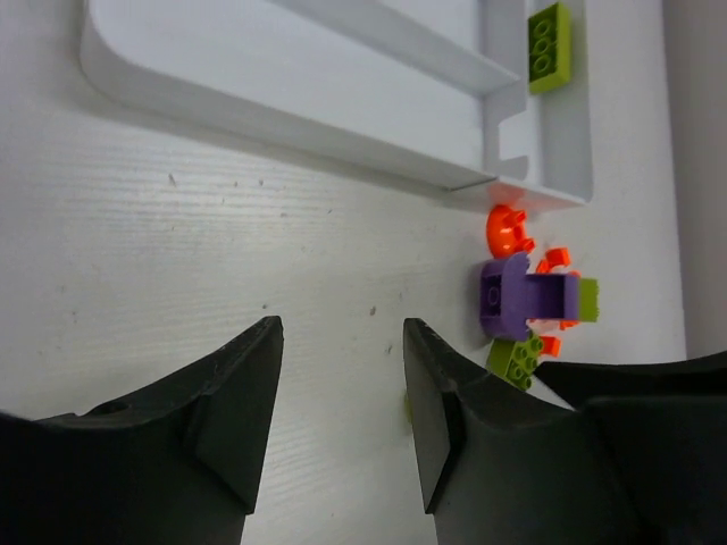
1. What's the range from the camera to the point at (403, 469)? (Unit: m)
around 0.276 m
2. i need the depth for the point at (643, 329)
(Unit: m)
around 0.528 m
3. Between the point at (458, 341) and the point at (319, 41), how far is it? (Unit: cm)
around 21.0 cm
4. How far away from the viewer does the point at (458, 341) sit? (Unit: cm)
around 31.4 cm
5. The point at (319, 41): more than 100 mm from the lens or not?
yes
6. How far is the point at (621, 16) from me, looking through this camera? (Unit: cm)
around 53.4 cm
